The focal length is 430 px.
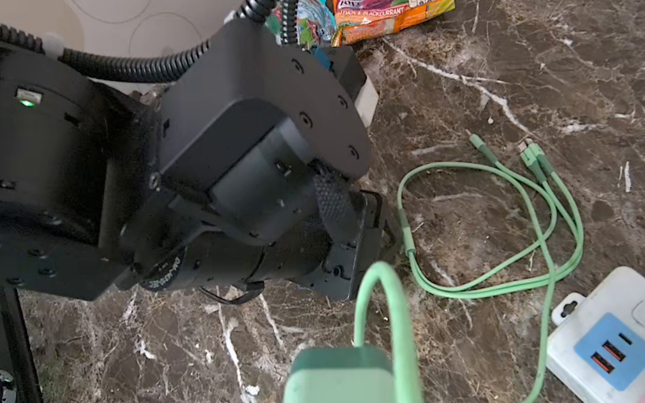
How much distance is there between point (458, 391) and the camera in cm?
29.2

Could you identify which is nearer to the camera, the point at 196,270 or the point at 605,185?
the point at 196,270

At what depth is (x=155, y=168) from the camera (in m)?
0.17

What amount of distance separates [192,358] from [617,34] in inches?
18.62

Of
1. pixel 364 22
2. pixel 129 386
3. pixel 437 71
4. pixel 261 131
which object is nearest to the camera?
pixel 261 131

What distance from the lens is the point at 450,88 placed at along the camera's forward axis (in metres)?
0.43

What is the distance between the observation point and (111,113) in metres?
0.19

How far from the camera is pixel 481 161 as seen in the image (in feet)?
1.24

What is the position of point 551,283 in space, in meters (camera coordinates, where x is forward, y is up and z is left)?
(0.306, -0.058, -0.170)

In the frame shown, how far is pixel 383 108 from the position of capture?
0.44 m

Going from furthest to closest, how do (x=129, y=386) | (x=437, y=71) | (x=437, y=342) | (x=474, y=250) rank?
(x=437, y=71) → (x=129, y=386) → (x=474, y=250) → (x=437, y=342)

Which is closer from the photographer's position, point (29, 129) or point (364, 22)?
point (29, 129)

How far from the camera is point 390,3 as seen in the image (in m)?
0.47

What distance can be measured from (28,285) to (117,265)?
1.22 inches

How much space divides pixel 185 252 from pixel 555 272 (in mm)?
265

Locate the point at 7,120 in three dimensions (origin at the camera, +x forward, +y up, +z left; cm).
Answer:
(15.6, 2.5, 10.7)

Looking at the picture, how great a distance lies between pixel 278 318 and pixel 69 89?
9.57 inches

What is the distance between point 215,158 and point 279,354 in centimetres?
23.4

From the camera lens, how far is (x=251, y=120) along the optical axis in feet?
0.49

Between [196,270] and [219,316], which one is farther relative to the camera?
[219,316]

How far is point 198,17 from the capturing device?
64.2 centimetres

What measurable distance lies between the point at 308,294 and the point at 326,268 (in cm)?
10.2

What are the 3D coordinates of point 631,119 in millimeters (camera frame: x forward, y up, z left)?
(351, 62, -257)
